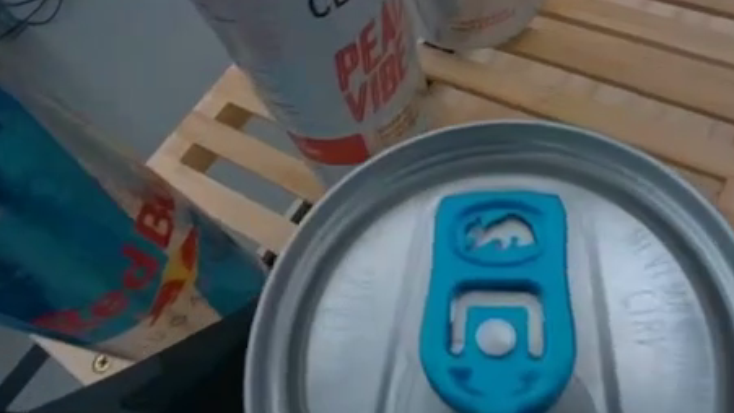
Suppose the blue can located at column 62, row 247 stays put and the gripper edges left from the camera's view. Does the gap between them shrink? yes
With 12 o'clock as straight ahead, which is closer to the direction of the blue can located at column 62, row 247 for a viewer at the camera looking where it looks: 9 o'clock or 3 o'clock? 9 o'clock
